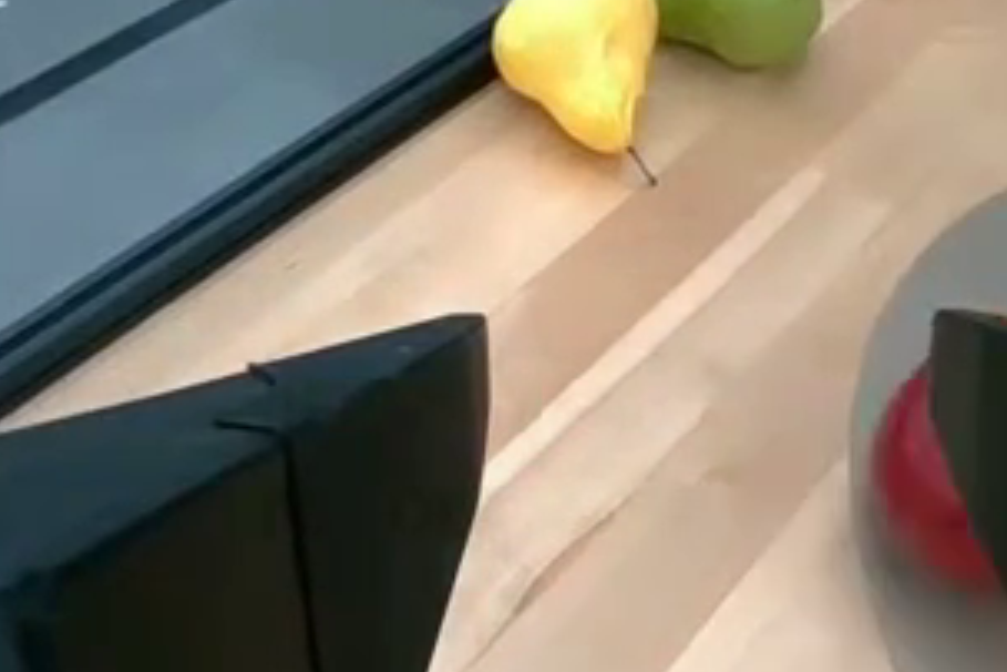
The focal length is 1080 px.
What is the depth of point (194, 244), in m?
0.474
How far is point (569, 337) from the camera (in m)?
0.464
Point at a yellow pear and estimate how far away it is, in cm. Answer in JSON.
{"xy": [576, 24], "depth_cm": 50.9}
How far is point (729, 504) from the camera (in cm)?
41.0
